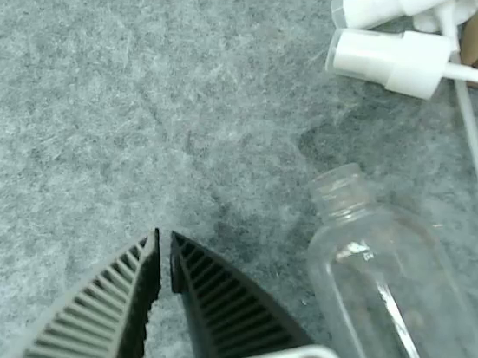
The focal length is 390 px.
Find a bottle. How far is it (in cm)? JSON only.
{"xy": [405, 331], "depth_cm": 14.1}
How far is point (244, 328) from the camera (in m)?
0.091
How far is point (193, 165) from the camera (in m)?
0.164
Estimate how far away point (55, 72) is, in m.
0.177
